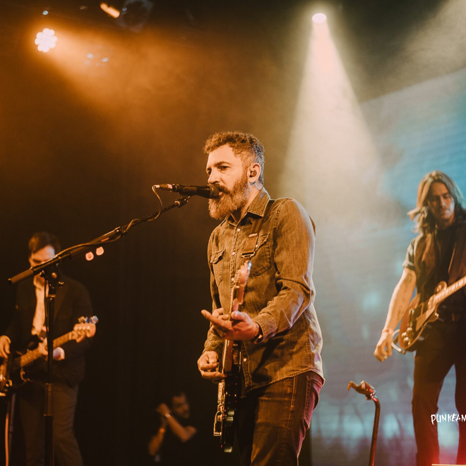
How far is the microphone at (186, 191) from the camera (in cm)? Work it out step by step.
Opposite edges: (155, 188), (218, 190)
Real span across the view ≈ 30.7 cm
Span in the image = √((218 − 155)² + (190 − 188)²) = 63 px
Focal length ≈ 570 px
Depth = focal length × real span / span in the image = 570 × 30.7 / 63 = 277.8 cm
